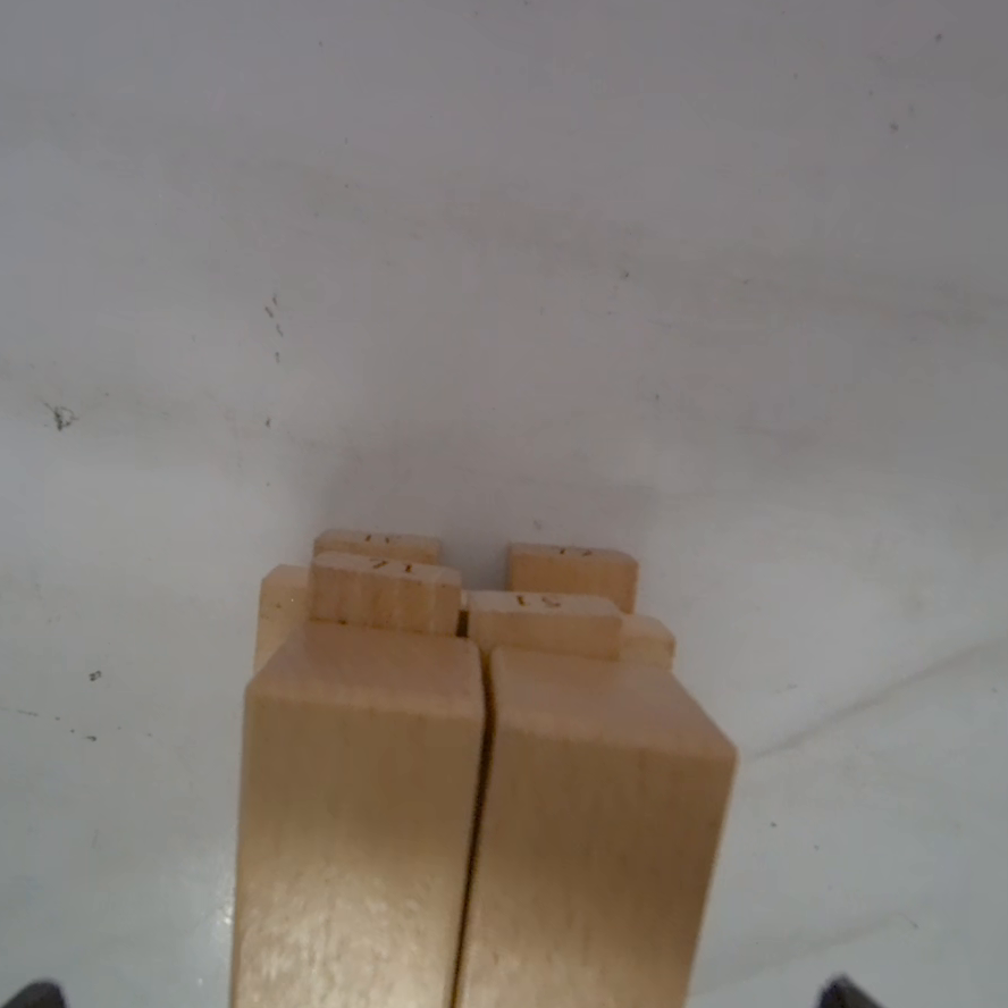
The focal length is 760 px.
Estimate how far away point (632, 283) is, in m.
0.150
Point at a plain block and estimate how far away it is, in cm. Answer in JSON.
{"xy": [367, 702], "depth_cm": 9.3}
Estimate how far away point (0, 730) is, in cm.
17.2
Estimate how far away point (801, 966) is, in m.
0.179
